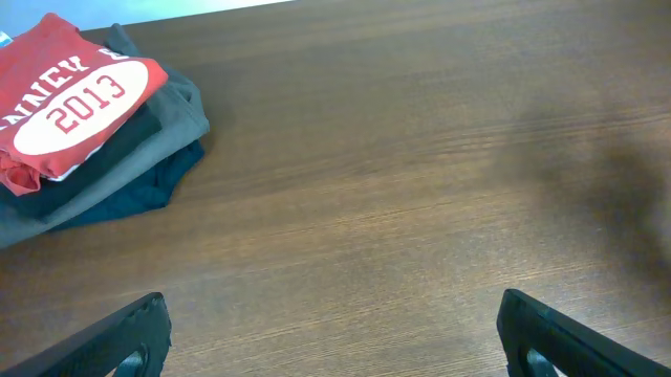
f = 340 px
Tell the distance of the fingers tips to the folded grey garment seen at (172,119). approximately 39.8 cm
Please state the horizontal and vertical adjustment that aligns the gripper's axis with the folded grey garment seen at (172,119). left by 20.2 cm; down by 3.5 cm
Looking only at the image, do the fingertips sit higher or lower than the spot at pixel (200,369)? higher
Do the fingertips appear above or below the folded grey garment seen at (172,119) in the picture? below
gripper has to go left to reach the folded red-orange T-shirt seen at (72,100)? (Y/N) Y
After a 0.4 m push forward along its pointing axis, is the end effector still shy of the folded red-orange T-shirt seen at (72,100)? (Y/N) N
